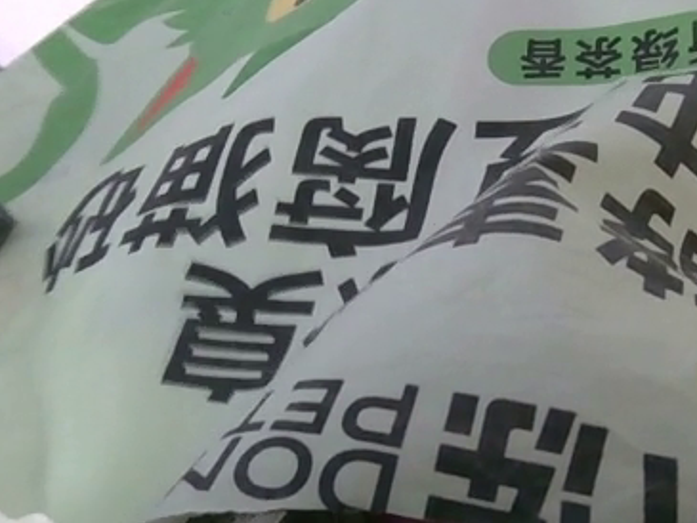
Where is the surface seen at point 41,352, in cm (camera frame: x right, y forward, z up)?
(-5.3, 15.2, -1.6)

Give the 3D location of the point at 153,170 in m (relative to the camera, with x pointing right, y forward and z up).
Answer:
(-0.034, 0.154, 0.016)

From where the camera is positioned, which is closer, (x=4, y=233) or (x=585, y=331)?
(x=585, y=331)

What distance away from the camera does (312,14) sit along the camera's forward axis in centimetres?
16.5

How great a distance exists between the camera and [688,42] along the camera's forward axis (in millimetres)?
126

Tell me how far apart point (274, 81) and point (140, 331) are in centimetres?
5.1

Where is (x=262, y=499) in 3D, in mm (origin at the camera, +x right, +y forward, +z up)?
(-8, 85, -24)

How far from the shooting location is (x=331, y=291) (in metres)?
0.12

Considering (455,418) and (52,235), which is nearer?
(455,418)

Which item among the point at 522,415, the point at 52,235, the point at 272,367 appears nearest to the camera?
the point at 522,415

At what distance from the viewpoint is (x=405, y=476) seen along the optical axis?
0.08 meters

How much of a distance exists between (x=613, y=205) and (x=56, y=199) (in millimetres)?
127

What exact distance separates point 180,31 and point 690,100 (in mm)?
128

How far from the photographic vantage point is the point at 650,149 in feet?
0.36

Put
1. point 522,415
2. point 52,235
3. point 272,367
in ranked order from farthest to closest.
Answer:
point 52,235 > point 272,367 > point 522,415

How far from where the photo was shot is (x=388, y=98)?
0.14 meters

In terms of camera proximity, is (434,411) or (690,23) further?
(690,23)

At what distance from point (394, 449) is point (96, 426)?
0.203ft

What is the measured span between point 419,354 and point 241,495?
0.078ft

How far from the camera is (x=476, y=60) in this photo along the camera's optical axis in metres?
0.14

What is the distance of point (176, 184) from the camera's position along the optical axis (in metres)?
0.15

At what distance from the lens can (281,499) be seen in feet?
0.28

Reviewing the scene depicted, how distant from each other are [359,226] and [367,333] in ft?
0.11
